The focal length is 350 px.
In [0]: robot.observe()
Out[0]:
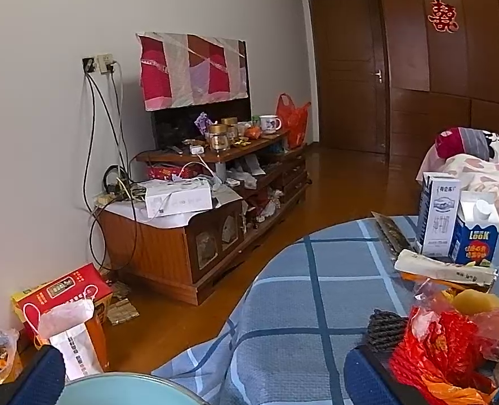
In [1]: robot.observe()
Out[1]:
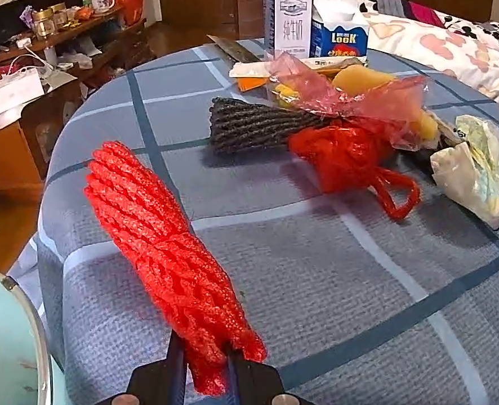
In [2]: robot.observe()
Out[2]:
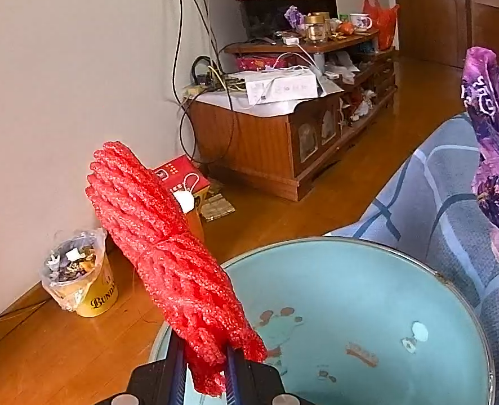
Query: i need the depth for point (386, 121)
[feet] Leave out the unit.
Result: 6.6
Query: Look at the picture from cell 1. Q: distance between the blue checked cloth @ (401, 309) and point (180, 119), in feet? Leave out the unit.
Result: 0.8
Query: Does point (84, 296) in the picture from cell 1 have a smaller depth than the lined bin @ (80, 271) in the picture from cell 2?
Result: yes
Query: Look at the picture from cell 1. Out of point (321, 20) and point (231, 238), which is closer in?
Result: point (231, 238)
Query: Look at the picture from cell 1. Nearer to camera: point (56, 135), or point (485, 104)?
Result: point (485, 104)
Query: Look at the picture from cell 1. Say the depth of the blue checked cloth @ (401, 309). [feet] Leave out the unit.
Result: 0.5
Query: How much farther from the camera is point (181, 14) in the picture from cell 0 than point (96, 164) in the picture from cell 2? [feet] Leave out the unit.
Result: 5.6
